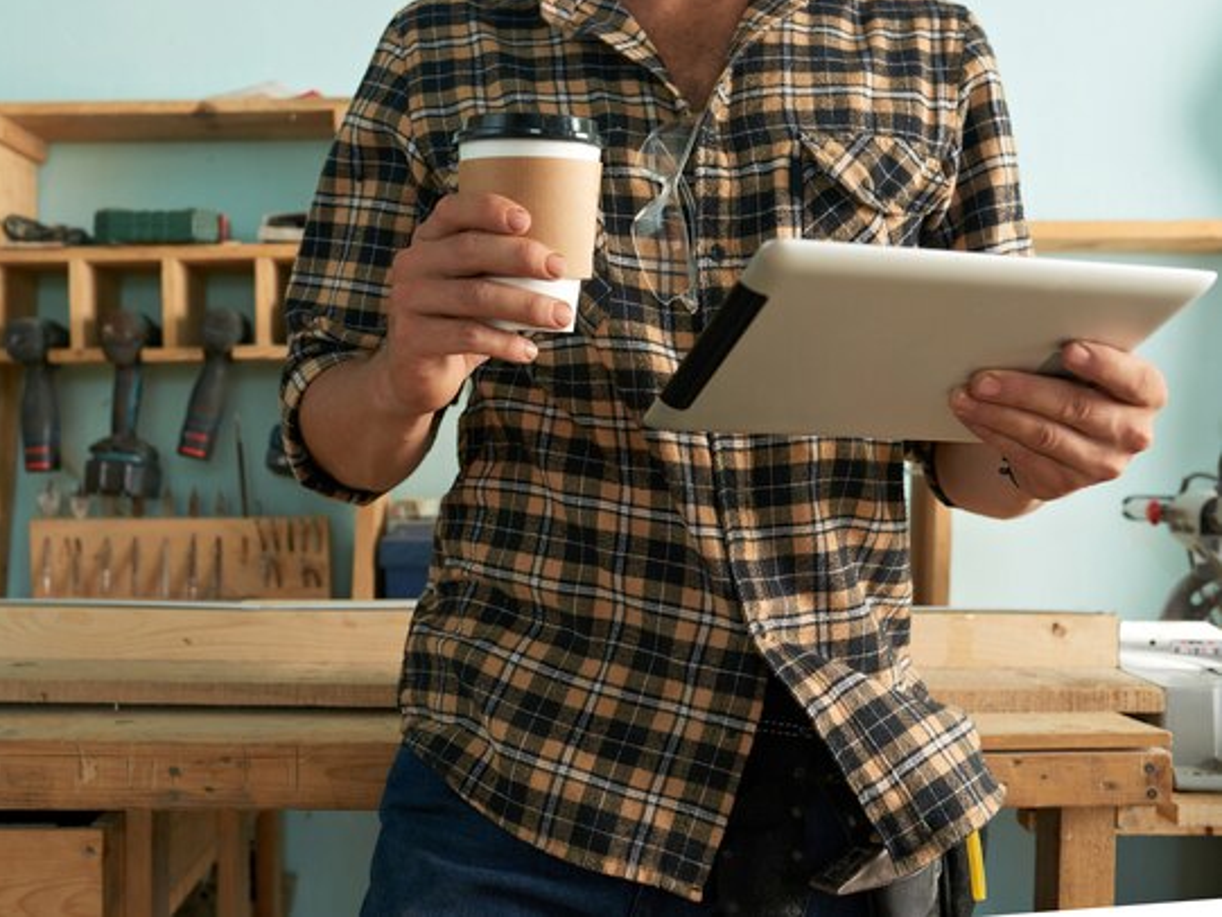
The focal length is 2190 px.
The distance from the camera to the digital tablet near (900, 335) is 1.21 m.
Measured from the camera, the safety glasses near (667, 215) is 1.37 m away.
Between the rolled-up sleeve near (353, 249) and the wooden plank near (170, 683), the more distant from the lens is the wooden plank.
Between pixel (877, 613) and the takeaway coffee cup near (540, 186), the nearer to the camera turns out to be the takeaway coffee cup near (540, 186).
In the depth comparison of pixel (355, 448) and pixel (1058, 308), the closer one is pixel (1058, 308).
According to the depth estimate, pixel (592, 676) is 1.35 m from the camera.
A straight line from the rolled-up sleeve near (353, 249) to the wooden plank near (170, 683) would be 0.51 m long.
